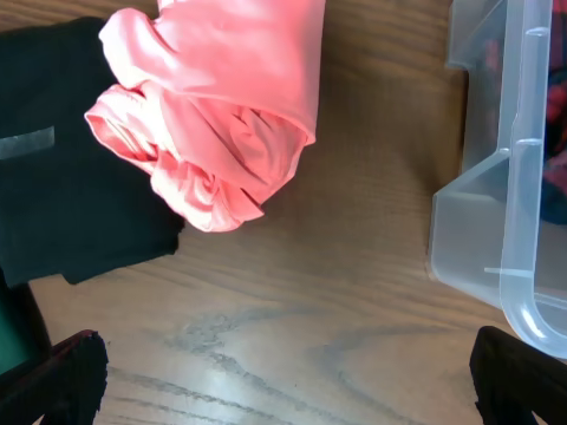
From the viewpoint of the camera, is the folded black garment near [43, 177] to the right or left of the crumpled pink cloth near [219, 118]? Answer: left
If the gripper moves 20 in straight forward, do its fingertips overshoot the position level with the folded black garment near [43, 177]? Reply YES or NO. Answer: YES.
